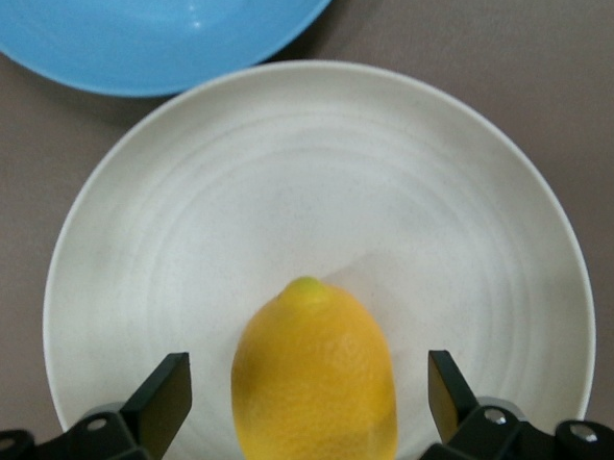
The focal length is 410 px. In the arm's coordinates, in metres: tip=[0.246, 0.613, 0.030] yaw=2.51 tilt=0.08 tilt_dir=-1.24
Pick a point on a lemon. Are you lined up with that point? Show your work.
Lemon: at (314, 397)
Where the gripper would land: (309, 358)
Error right in the image ≈ 0.006 m
Error up in the image ≈ -0.001 m
Image right, in the arm's axes = (cos(yaw), sin(yaw)) = (cos(2.51), sin(2.51)) = (-0.807, 0.590)
Image up, in the arm's axes = (-sin(yaw), cos(yaw)) = (-0.590, -0.807)
Move = error right * image right + error up * image up = 0.006 * (-0.807, 0.590) + (-0.001) * (-0.590, -0.807) = (-0.004, 0.004) m
Goal = tip + move = (0.246, 0.613) + (-0.004, 0.004) = (0.242, 0.617) m
Length of the move = sqrt((-0.004)^2 + 0.004^2) = 0.006 m
Lined up (within 0.02 m)? 0.006 < 0.02, so yes
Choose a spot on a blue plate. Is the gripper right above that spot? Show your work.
Blue plate: at (121, 27)
Where the gripper would land: (309, 358)
Error right in the image ≈ -0.086 m
Error up in the image ≈ 0.144 m
Image right, in the arm's axes = (cos(yaw), sin(yaw)) = (cos(2.51), sin(2.51)) = (-0.807, 0.590)
Image up, in the arm's axes = (-sin(yaw), cos(yaw)) = (-0.590, -0.807)
Move = error right * image right + error up * image up = -0.086 * (-0.807, 0.590) + 0.144 * (-0.590, -0.807) = (-0.016, -0.167) m
Goal = tip + move = (0.246, 0.613) + (-0.016, -0.167) = (0.230, 0.446) m
Length of the move = sqrt((-0.016)^2 + (-0.167)^2) = 0.168 m
Lined up (within 0.02 m)? 0.168 >= 0.02, so no
